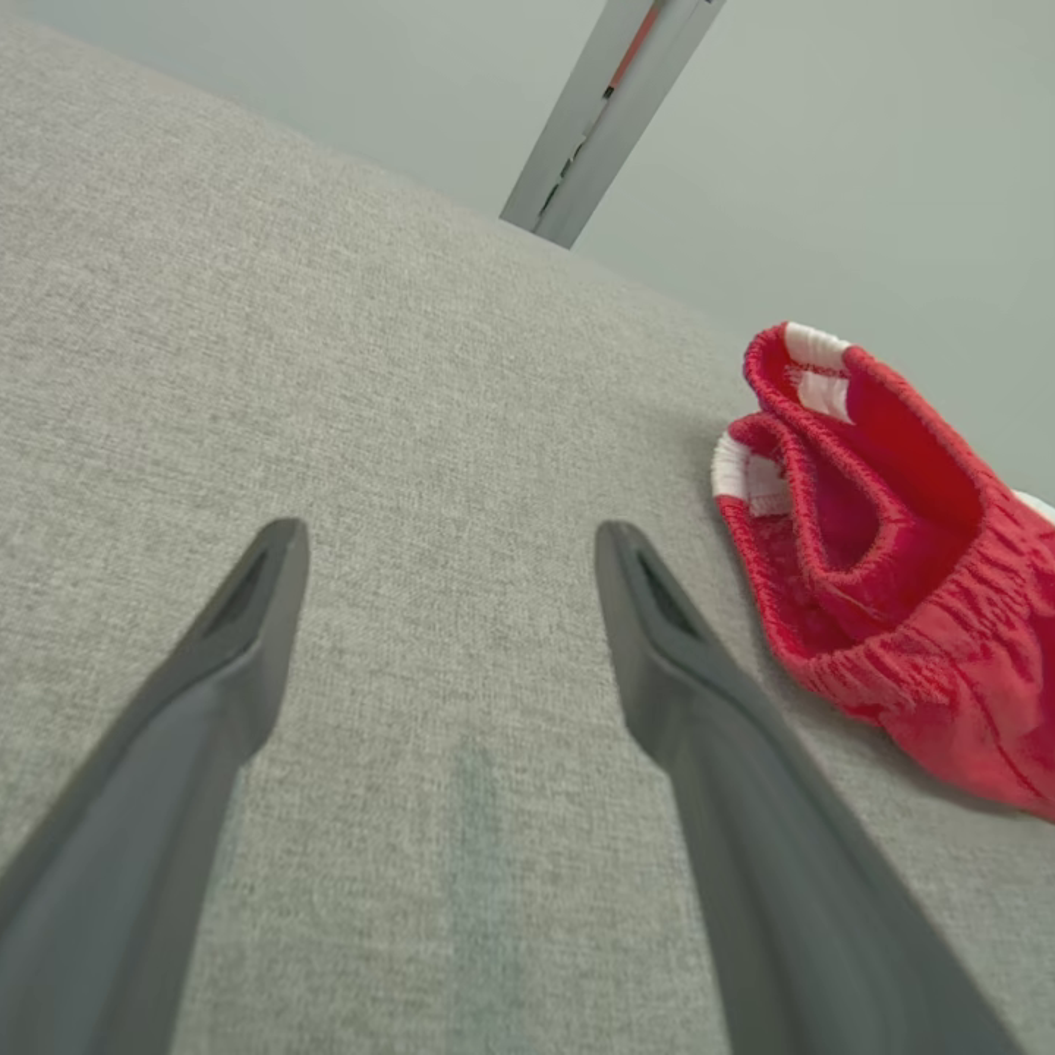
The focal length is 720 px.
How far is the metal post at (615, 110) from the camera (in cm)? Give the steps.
True size ≈ 7.4 cm
Endpoints: (568, 82), (644, 128)
Size in pixels = √((644 − 568)² + (128 − 82)²) = 89 px
Depth = focal length × true size ÷ size in pixels = 720 × 7.4 ÷ 89 = 59.9 cm
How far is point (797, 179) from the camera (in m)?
0.608
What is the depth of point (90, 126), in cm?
23.3
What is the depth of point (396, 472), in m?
0.181
